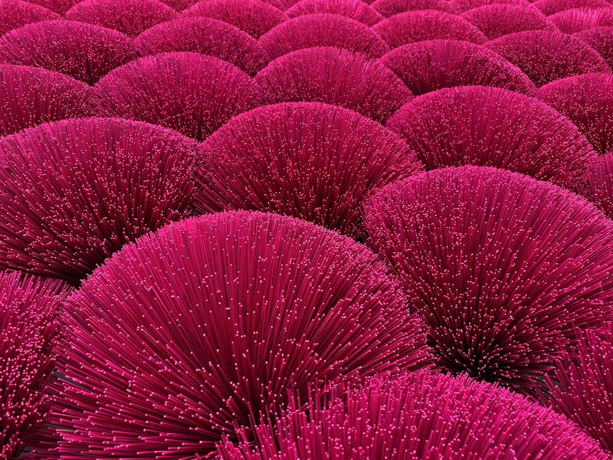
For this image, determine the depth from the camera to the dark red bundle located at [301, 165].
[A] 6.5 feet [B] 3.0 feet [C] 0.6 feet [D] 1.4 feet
A
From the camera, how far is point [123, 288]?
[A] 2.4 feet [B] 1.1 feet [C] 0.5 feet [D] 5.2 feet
D
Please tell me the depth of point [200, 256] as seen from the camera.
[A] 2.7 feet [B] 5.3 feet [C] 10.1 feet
B
